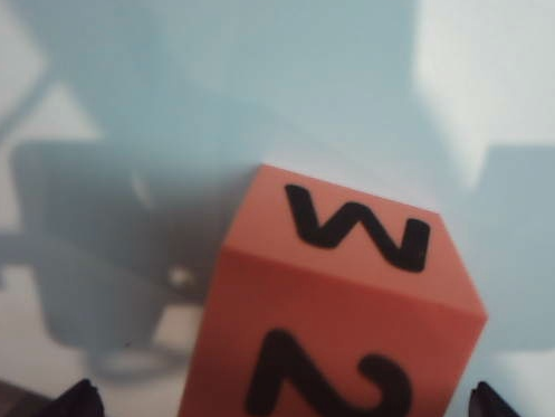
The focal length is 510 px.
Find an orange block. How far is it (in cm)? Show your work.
Location: (344, 321)
Opposite edges: (207, 307), (458, 377)
Size in pixels = sqrt((458 - 207)**2 + (377 - 307)**2) = 261 px
True size ~ 5.1 cm
Depth = focal length * true size / size in pixels = 510 * 5.1 / 261 = 10.0 cm
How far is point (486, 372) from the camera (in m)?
0.16
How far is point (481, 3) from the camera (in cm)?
12.5
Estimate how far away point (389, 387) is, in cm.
10.2
